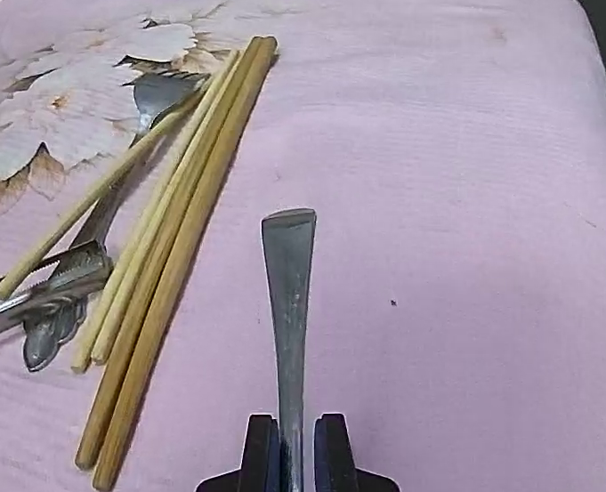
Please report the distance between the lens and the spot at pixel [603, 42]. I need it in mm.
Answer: 949 mm
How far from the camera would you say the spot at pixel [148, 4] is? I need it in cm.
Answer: 34.0 cm
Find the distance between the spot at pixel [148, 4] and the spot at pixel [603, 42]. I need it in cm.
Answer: 97.9 cm
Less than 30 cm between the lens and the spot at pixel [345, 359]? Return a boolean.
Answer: true
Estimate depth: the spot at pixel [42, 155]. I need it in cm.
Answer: 21.6 cm
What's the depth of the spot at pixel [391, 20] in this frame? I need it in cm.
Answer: 30.9 cm
